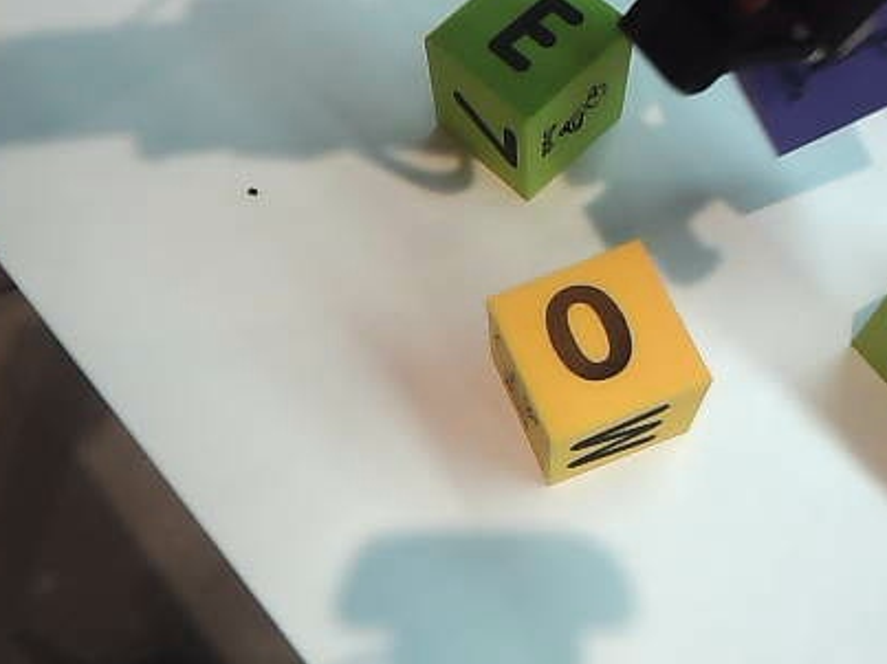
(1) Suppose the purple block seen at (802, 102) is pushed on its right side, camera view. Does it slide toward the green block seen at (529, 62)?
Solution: yes
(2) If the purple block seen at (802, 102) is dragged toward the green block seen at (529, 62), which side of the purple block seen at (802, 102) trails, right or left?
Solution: right
